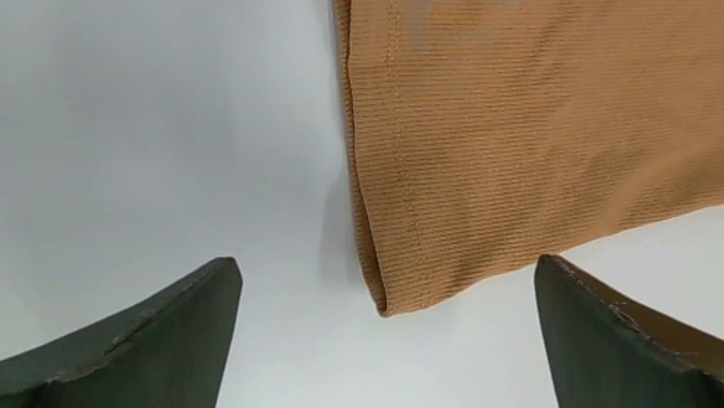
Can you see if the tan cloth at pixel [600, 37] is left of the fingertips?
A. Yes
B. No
B
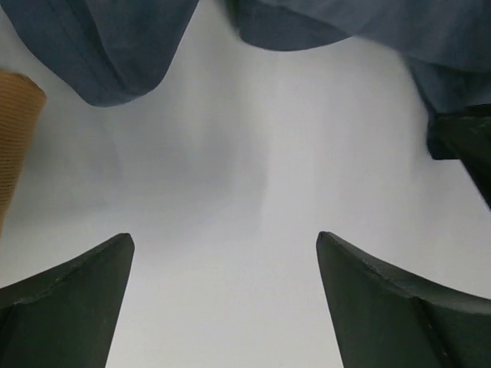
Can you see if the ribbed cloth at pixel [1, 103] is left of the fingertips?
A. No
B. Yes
B
